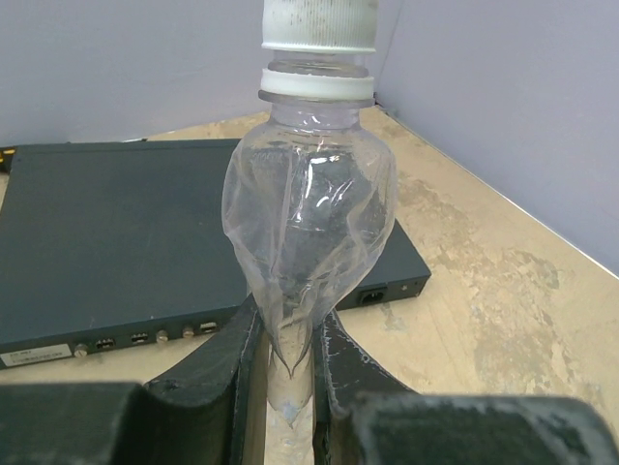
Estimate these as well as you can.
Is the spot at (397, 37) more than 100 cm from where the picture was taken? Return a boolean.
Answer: false
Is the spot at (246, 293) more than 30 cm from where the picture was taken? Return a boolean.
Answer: true
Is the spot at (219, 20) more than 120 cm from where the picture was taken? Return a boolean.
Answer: false
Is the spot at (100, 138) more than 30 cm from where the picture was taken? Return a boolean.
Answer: true
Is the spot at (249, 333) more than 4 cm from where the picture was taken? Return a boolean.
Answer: true
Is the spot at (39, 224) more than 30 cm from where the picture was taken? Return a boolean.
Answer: true
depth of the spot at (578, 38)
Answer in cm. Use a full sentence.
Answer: Seen from the camera, the spot at (578, 38) lies at a depth of 58.5 cm.
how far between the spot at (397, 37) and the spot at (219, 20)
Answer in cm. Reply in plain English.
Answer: Straight-line distance, the spot at (397, 37) to the spot at (219, 20): 39.2 cm.
